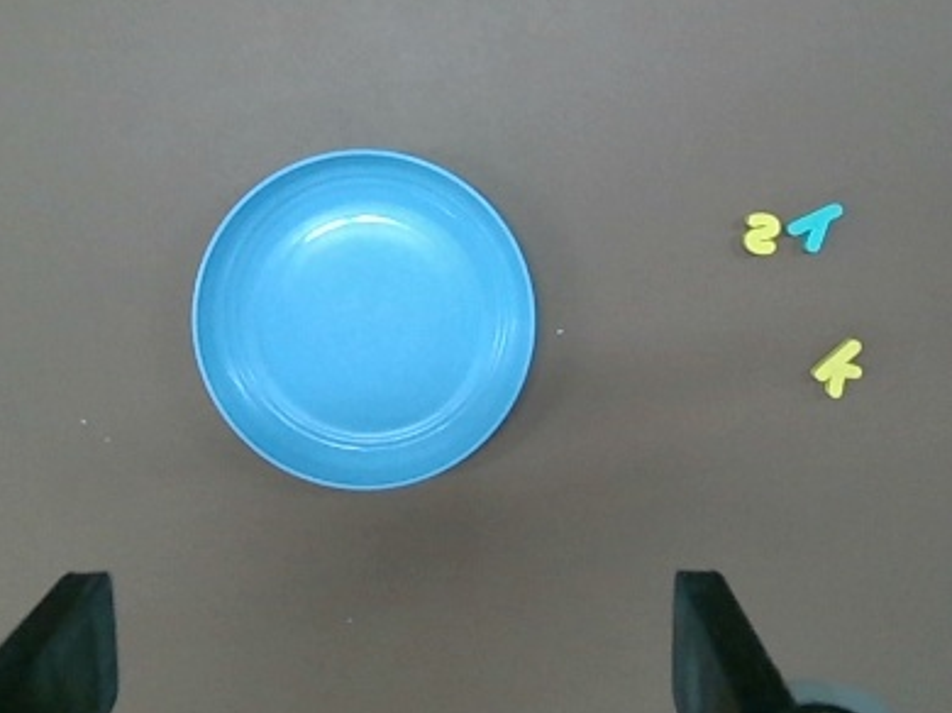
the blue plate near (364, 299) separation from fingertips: 40.1 centimeters
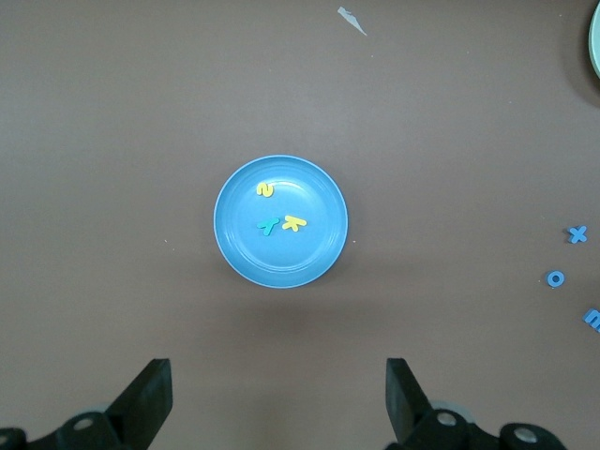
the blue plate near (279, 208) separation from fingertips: 39.7 centimeters
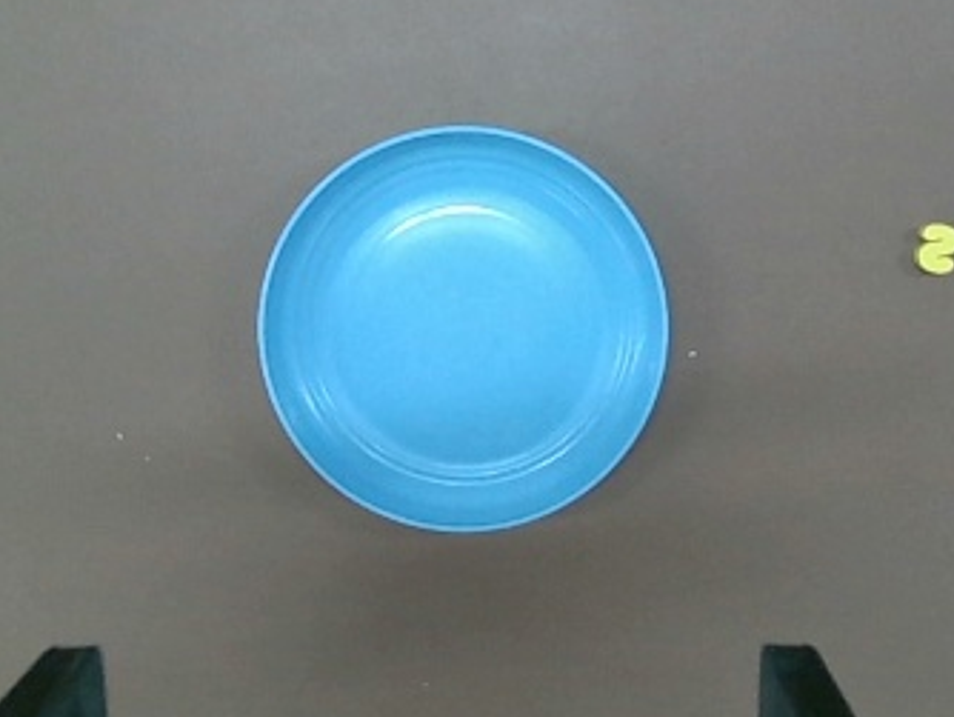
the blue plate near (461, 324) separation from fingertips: 38.9 centimeters
